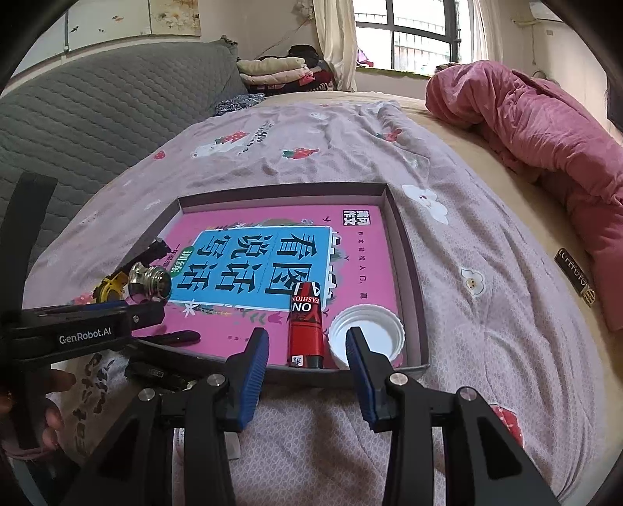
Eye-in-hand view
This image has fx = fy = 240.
Q1. Given the spot at pixel (354, 226) and the spot at pixel (182, 98), return the one farther from the camera.
A1. The spot at pixel (182, 98).

Q2. Given the spot at pixel (385, 242) and the spot at pixel (409, 101), return the one farther from the camera.
A2. The spot at pixel (409, 101).

Q3. Given the spot at pixel (384, 189) and the spot at pixel (291, 310), return the one farther from the camera.
A3. The spot at pixel (384, 189).

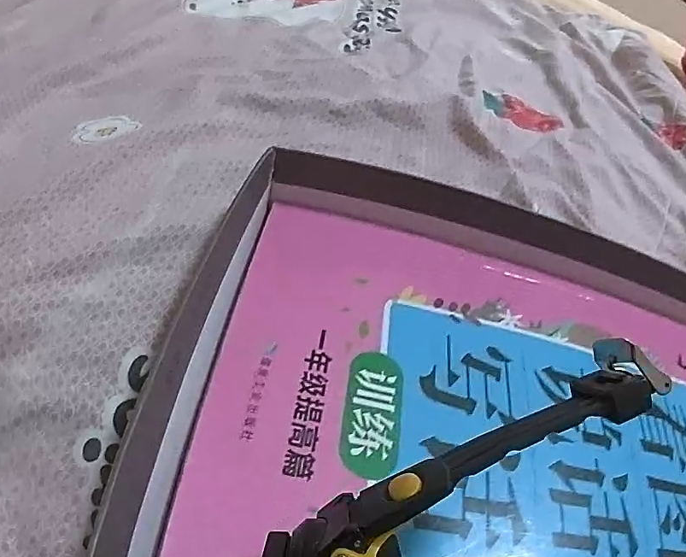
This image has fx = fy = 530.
Q4. Given the spot at pixel (518, 124) and the spot at pixel (404, 334), return the one farther from the camera.
A4. The spot at pixel (518, 124).

Q5. Given the spot at pixel (205, 298) and the spot at pixel (10, 529), return the one farther from the camera.
A5. The spot at pixel (205, 298).

Q6. Given the spot at pixel (232, 527) and the spot at pixel (137, 299), return the one farther from the camera.
A6. The spot at pixel (137, 299).

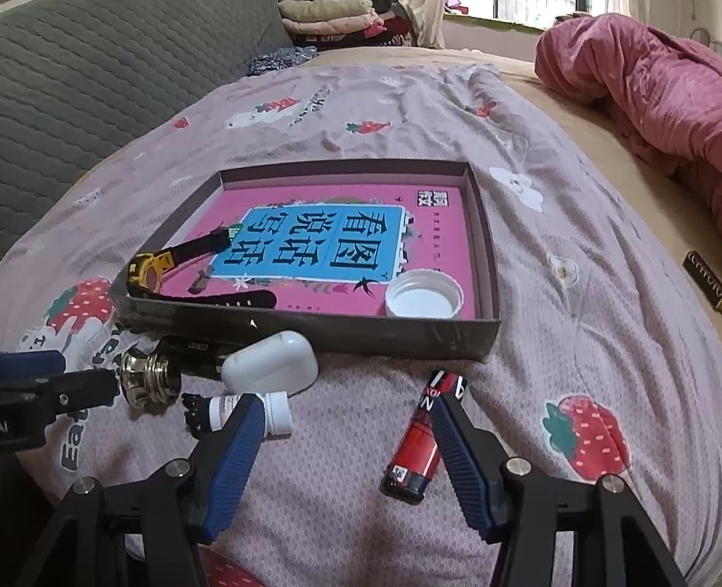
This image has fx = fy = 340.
Q7. Given the spot at pixel (376, 578) and the spot at pixel (67, 262), return the one farther from the camera.
A7. The spot at pixel (67, 262).

Q8. Given the spot at pixel (233, 289) and the spot at pixel (394, 179), return the one farther from the camera.
A8. The spot at pixel (394, 179).

Q9. Given the spot at pixel (278, 190) and the spot at pixel (120, 145), return the one farther from the camera.
A9. The spot at pixel (120, 145).

